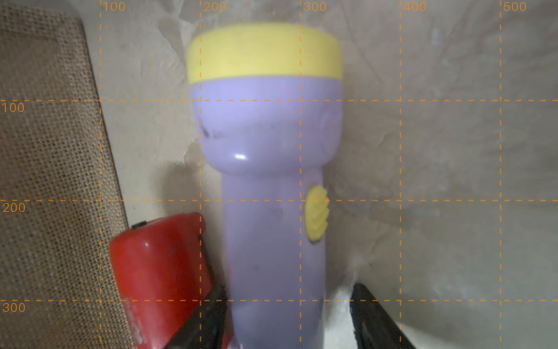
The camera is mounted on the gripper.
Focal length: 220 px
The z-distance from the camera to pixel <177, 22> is 4.2 inches.
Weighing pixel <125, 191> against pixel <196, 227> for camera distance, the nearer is pixel <196, 227>.
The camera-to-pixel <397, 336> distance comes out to 2.6 inches.
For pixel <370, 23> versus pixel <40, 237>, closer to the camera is pixel <370, 23>.
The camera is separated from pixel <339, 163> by 3.5 inches.
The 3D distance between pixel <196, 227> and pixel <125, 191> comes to 2.5 inches.
